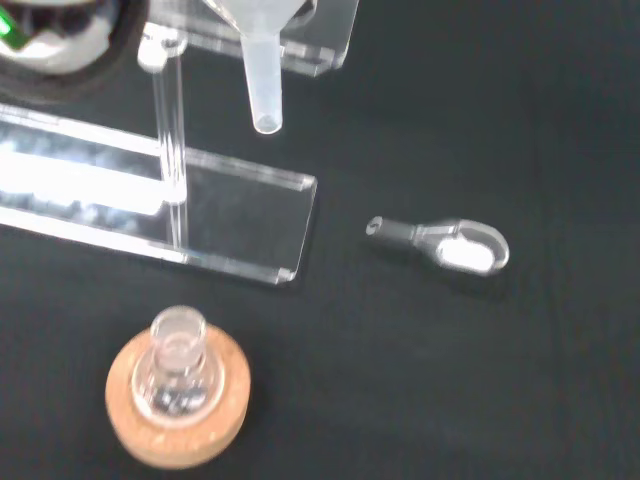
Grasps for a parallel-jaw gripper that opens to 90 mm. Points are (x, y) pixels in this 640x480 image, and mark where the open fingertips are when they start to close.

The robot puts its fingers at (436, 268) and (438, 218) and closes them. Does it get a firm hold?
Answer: Yes

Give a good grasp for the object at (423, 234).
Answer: [[437, 265], [441, 221]]

